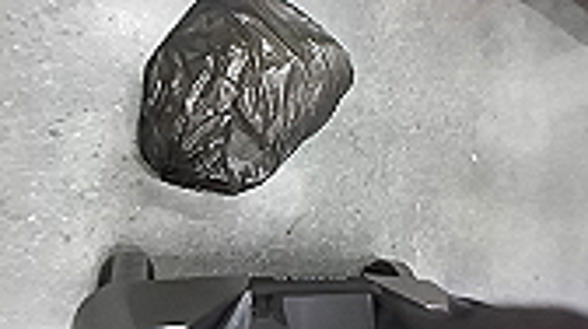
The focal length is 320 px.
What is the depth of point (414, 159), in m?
0.940
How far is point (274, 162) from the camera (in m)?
0.531
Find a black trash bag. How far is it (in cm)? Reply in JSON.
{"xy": [250, 71], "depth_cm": 47.4}
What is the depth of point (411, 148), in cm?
93.5
